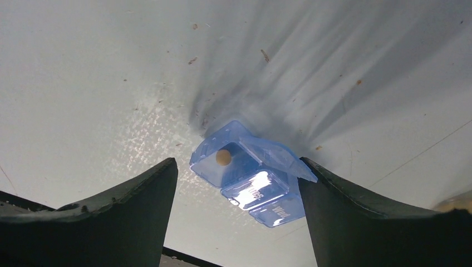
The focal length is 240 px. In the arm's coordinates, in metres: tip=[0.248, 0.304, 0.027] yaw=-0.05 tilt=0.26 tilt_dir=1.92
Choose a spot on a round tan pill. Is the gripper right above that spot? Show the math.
Round tan pill: at (223, 155)
Spot straight below the gripper: (237, 161)
Gap right in the picture ~ -0.010 m
Gap up in the picture ~ -0.001 m
Picture right, in the arm's axes = (cos(yaw), sin(yaw)) = (cos(-0.05), sin(-0.05)) = (0.999, -0.050)
Picture up, in the arm's axes = (-sin(yaw), cos(yaw)) = (0.050, 0.999)
Move = gap right * picture right + gap up * picture up = -0.010 * (0.999, -0.050) + (-0.001) * (0.050, 0.999) = (-0.010, 0.000) m
Target = tip + move = (0.248, 0.304) + (-0.010, 0.000) = (0.238, 0.304) m
Length of the move = sqrt((-0.010)**2 + 0.000**2) = 0.010 m
Lined up (within 0.02 m)? 0.010 < 0.02, so yes
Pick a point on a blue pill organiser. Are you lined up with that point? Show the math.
Blue pill organiser: at (246, 164)
Spot straight below the gripper: (237, 161)
Gap right in the picture ~ 0.006 m
Gap up in the picture ~ 0.000 m
Picture right, in the arm's axes = (cos(yaw), sin(yaw)) = (cos(-0.05), sin(-0.05)) = (0.999, -0.050)
Picture up, in the arm's axes = (-sin(yaw), cos(yaw)) = (0.050, 0.999)
Move = gap right * picture right + gap up * picture up = 0.006 * (0.999, -0.050) + 0.000 * (0.050, 0.999) = (0.006, 0.000) m
Target = tip + move = (0.248, 0.304) + (0.006, 0.000) = (0.254, 0.304) m
Length of the move = sqrt(0.006**2 + 0.000**2) = 0.006 m
Lined up (within 0.02 m)? 0.006 < 0.02, so yes
